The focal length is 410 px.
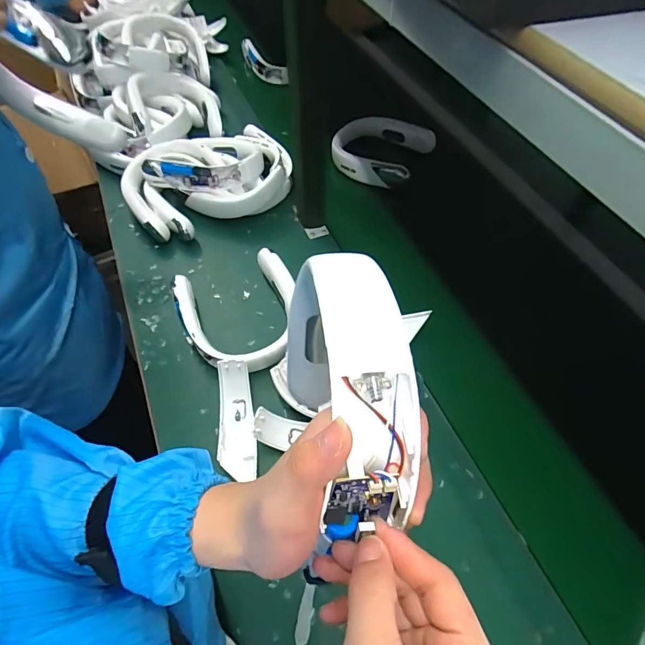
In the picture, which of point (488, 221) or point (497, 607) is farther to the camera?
point (488, 221)

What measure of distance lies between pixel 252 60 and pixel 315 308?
3.562 ft

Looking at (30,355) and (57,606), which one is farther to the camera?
(30,355)

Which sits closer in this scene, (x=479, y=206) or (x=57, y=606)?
(x=57, y=606)

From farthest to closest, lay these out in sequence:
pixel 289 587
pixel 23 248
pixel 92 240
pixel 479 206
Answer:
1. pixel 92 240
2. pixel 479 206
3. pixel 23 248
4. pixel 289 587

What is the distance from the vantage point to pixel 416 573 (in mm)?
192

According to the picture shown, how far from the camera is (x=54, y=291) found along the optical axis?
2.099ft

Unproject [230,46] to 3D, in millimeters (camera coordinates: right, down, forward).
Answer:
(-274, -821, 1219)

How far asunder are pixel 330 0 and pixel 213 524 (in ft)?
2.015

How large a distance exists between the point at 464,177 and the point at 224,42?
0.886 meters

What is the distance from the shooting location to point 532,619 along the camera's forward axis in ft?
1.543

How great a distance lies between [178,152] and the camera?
82.5 centimetres

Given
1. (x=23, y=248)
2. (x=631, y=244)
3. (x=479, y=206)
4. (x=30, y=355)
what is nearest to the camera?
(x=23, y=248)

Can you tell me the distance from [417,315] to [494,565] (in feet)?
1.153

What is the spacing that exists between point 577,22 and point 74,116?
2.168 feet

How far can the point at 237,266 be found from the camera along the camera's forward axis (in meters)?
0.749

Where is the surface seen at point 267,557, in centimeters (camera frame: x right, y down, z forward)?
(-2.5, 10.8, 18.8)

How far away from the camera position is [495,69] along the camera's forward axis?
0.993 ft

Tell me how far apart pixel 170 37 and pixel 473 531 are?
4.260 ft

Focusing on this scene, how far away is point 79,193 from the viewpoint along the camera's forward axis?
97.4 cm

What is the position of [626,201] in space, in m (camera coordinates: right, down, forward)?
(0.191, -0.076, 0.258)

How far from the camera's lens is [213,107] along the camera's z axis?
3.262 ft

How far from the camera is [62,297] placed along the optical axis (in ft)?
2.177
